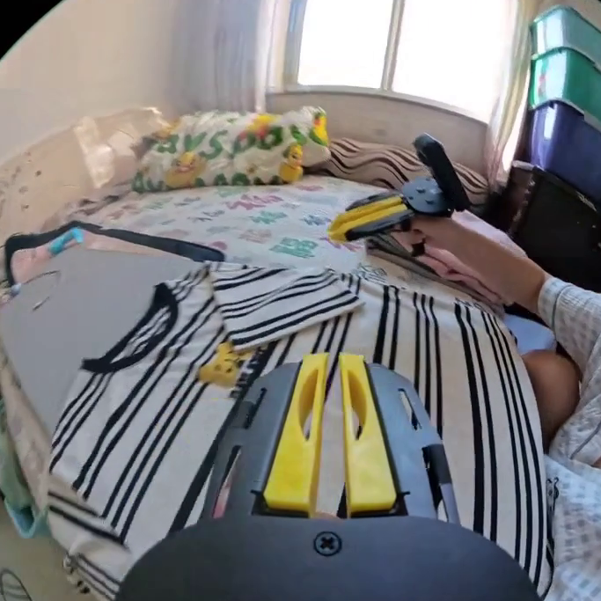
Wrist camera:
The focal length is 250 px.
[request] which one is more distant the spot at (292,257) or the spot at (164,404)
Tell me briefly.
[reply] It would be the spot at (292,257).
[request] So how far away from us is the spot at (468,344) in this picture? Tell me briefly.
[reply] I'd estimate 438 mm.
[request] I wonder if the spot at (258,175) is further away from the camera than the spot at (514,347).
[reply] Yes
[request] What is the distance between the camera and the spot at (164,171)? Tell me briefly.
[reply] Close to 1440 mm.
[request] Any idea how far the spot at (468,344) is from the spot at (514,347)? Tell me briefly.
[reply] It's about 147 mm.
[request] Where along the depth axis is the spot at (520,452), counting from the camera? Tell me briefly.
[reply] I'd say 240 mm.
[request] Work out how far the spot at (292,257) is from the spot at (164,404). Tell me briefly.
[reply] Straight line: 507 mm.
